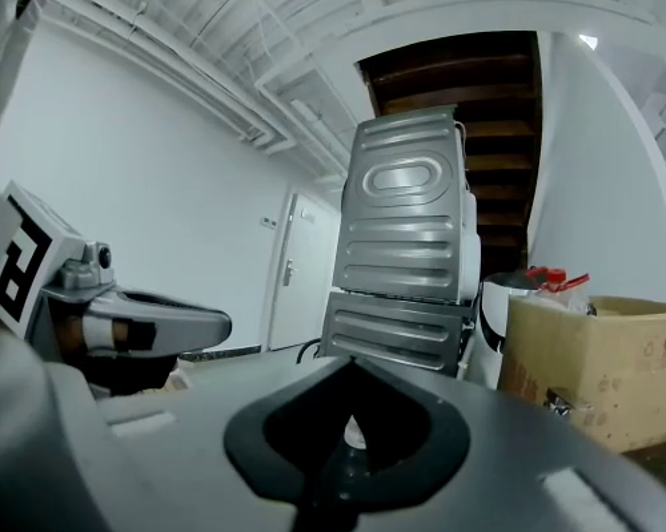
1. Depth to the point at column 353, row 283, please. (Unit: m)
Looks like 0.734 meters.
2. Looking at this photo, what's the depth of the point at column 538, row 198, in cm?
It's about 122.3 centimeters away.
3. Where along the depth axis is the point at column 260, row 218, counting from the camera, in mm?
2086 millimeters from the camera.
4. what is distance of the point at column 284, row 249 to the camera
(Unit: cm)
Looks like 233.3 centimeters.
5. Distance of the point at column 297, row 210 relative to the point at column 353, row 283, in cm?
They're about 194.7 centimeters apart.
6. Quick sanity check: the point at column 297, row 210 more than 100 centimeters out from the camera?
yes
